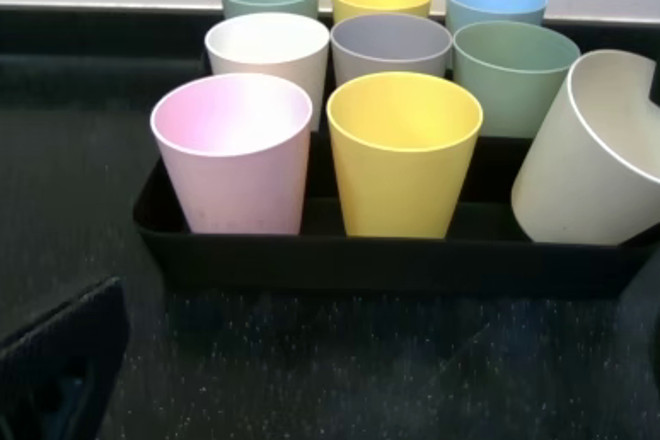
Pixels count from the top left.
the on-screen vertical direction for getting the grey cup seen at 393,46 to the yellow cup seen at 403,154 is down
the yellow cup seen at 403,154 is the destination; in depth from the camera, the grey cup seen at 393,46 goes closer
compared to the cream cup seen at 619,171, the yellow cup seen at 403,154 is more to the left in this shot.
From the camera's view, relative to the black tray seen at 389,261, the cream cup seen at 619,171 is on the right.
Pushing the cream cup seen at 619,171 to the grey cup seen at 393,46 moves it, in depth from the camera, farther
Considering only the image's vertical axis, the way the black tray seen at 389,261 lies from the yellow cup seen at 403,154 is down.
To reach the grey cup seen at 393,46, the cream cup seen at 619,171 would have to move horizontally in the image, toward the left.
